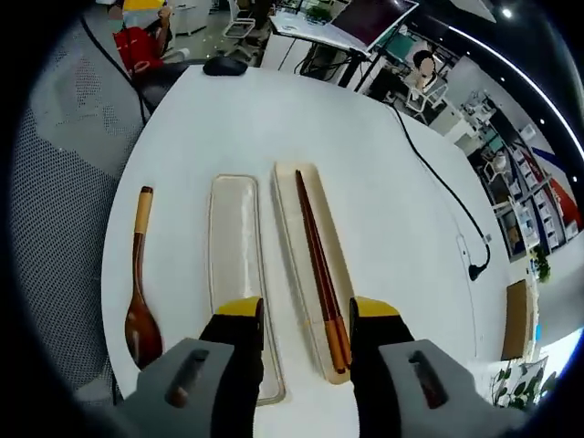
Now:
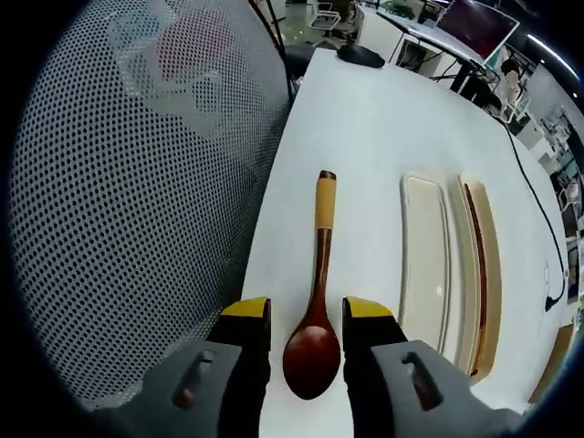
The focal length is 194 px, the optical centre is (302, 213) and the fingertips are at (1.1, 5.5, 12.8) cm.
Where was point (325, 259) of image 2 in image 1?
[137, 257]
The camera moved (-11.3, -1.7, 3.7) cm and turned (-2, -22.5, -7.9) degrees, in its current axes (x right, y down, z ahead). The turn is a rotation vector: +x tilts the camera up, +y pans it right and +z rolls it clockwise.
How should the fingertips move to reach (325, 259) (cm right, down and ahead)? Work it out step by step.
Match in image 1: (137, 257)
Lens distortion: too large to triangulate
Estimated depth ~ 14.0 cm
Right of the camera = (x - centre x) * depth / focal length = (325 - 302) * 14.0 / 194 = 1.7 cm
Down from the camera = (y - centre y) * depth / focal length = (259 - 213) * 14.0 / 194 = 3.3 cm
Offset = (right, down, depth) - fingertips = (1.7, 3.3, 14.0) - (1.1, 5.5, 12.8) = (0.6, -2.2, 1.2) cm
Would the fingertips close on that exact spot? no
